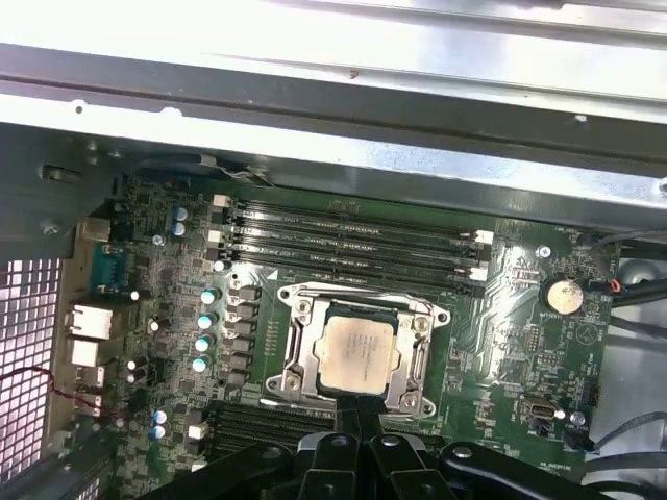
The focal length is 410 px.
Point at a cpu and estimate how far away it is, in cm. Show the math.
Location: (356, 352)
Edge pixels: (314, 349), (393, 359)
Size in pixels = sqrt((393 - 314)**2 + (359 - 349)**2) = 80 px
True size ~ 4.7 cm
Distance = focal length * true size / size in pixels = 410 * 4.7 / 80 = 24.1 cm
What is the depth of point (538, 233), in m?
0.242
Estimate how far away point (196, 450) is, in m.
0.240
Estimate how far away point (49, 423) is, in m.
0.227
